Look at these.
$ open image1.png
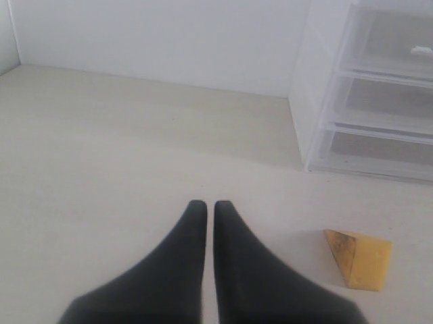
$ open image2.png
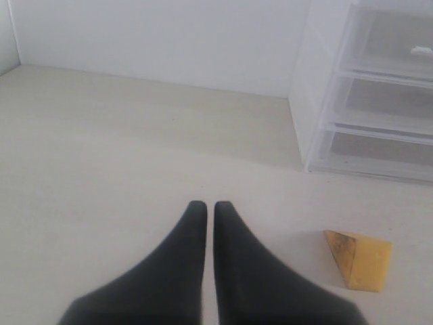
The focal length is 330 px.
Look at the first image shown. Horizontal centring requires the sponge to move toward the left.
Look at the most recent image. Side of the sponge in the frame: right.
